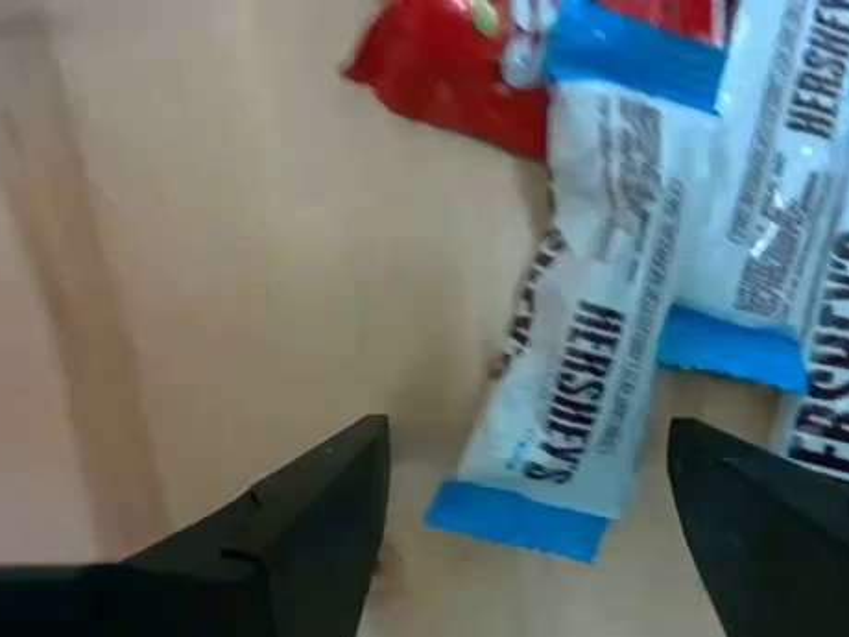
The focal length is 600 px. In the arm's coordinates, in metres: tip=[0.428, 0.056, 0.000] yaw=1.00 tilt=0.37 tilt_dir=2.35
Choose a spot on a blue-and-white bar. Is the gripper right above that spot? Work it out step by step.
Blue-and-white bar: at (574, 434)
Where the gripper would land: (533, 442)
Gap right in the picture: about 0.005 m
Gap up in the picture: about 0.003 m
Picture right, in the arm's axes = (cos(yaw), sin(yaw)) = (cos(1.00), sin(1.00)) = (0.540, 0.841)
Picture up, in the arm's axes = (-sin(yaw), cos(yaw)) = (-0.841, 0.540)
Move = gap right * picture right + gap up * picture up = 0.005 * (0.540, 0.841) + 0.003 * (-0.841, 0.540) = (0.000, 0.006) m
New position = tip + move = (0.428, 0.056) + (0.000, 0.006) = (0.428, 0.062) m
Length of the move = sqrt(0.000^2 + 0.006^2) = 0.006 m
Lined up (within 0.02 m)? 0.006 < 0.02, so yes
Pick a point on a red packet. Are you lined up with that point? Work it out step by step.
Red packet: at (443, 69)
Where the gripper would land: (533, 442)
Gap right in the picture: about -0.017 m
Gap up in the picture: about 0.065 m
Picture right, in the arm's axes = (cos(yaw), sin(yaw)) = (cos(1.00), sin(1.00)) = (0.540, 0.841)
Picture up, in the arm's axes = (-sin(yaw), cos(yaw)) = (-0.841, 0.540)
Move = gap right * picture right + gap up * picture up = -0.017 * (0.540, 0.841) + 0.065 * (-0.841, 0.540) = (-0.064, 0.021) m
New position = tip + move = (0.428, 0.056) + (-0.064, 0.021) = (0.364, 0.077) m
Length of the move = sqrt((-0.064)^2 + 0.021^2) = 0.067 m
Lined up (within 0.02 m)? 0.067 >= 0.02, so no
